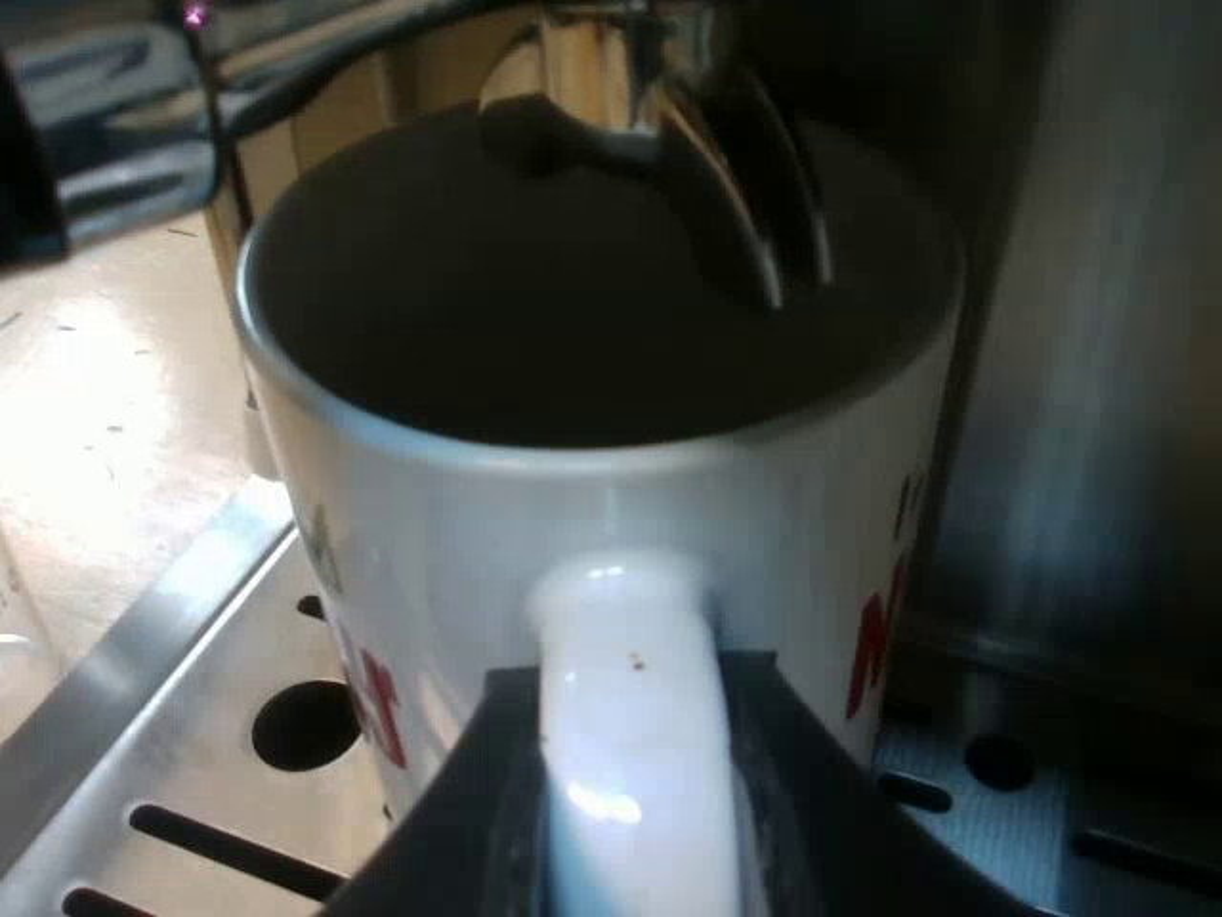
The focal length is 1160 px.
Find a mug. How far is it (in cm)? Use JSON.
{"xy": [608, 568], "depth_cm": 10.9}
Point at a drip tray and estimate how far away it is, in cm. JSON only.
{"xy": [188, 778], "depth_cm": 19.3}
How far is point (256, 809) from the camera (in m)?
0.188
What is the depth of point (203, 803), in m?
0.190
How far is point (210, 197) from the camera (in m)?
0.085
